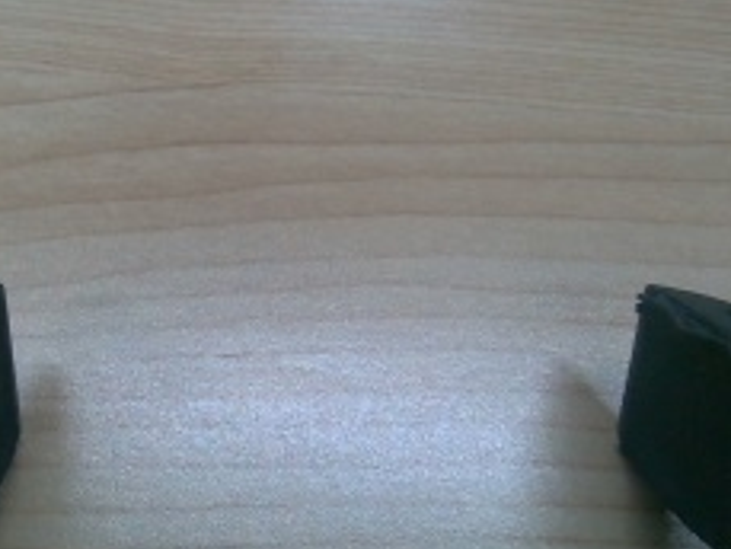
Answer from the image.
**How far from the camera would you say the surface at (438, 212) is? Round it.**
0.12 m

**What distance separates the surface at (671, 52) from the surface at (406, 20)? Round it.**
0.05 m

**Out of the surface at (23, 52) and the surface at (218, 387), which is closer in?**
The surface at (218, 387)

